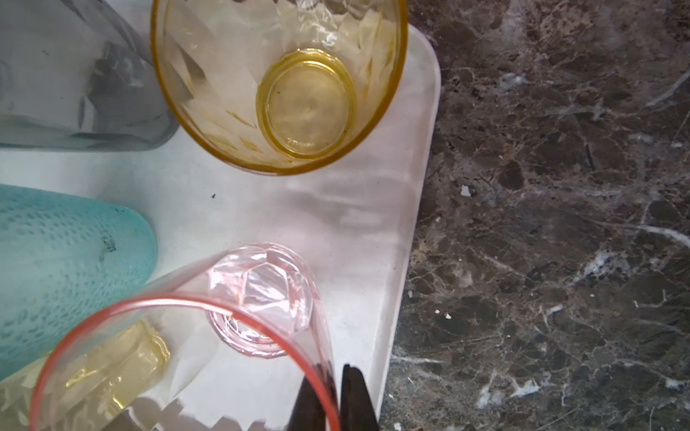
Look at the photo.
[INFO] the frosted teal tumbler at x=30, y=262 depth (centimetres): 9.9
[INFO] farther item, the surface at x=8, y=353 vs the surface at x=396, y=357: surface at x=396, y=357
[INFO] the surface at x=109, y=266 depth value (centimetres): 13.9
[INFO] the surface at x=41, y=51 observed depth (centimetres): 8.6
